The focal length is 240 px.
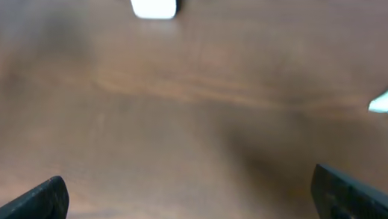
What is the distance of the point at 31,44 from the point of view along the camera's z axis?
1.541ft

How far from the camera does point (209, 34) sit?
44.5 cm

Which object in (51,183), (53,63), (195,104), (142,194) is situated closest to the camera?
(51,183)

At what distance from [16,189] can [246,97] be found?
358 mm

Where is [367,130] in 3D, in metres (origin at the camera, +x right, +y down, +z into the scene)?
(0.233, 0.028, 0.335)

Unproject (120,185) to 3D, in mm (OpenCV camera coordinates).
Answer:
(-99, 102, 321)

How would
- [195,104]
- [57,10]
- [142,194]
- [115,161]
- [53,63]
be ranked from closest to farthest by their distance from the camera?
[142,194]
[115,161]
[195,104]
[53,63]
[57,10]

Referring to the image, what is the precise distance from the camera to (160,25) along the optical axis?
467 mm

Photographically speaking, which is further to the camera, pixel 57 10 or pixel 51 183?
pixel 57 10

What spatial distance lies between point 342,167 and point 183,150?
0.20m

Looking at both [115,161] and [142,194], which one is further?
[115,161]

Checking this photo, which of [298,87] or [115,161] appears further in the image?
[298,87]

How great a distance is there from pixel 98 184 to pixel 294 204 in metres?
0.25

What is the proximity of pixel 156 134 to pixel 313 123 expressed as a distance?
223mm

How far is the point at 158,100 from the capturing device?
38.3cm

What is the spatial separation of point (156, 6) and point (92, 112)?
0.758 ft

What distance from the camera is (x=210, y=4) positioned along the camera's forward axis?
486 millimetres

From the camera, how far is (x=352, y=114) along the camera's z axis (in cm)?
34.8

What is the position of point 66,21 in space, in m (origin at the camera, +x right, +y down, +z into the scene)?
(-0.272, -0.188, 0.497)

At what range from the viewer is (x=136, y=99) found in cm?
38.7

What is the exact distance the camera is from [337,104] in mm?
357

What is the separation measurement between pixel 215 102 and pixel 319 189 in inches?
11.26

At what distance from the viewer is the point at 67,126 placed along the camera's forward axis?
1.216 ft
